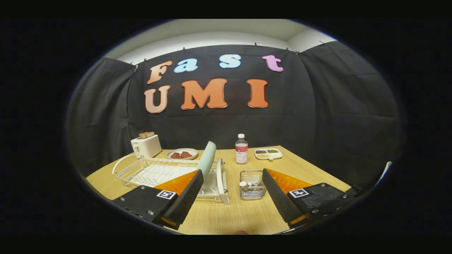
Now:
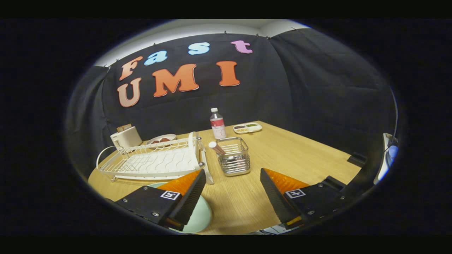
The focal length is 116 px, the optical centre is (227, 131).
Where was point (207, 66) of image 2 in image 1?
[237, 83]
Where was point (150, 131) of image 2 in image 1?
[172, 142]
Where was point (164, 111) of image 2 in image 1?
[189, 124]
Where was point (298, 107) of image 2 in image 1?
[320, 135]
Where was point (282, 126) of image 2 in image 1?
[301, 151]
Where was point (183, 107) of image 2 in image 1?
[209, 123]
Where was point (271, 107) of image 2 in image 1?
[294, 133]
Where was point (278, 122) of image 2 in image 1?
[298, 147]
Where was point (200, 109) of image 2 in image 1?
[225, 129]
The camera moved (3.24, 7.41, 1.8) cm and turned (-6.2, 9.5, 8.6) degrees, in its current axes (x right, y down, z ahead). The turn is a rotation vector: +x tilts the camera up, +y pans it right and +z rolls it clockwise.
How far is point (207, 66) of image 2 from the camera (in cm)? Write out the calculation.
Same point in image 1: (237, 83)
Lens distortion: too large to triangulate
Depth ≈ 69.5 cm
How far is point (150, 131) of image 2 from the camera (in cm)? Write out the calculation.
Same point in image 1: (172, 142)
Lens distortion: too large to triangulate
Depth ≈ 75.9 cm
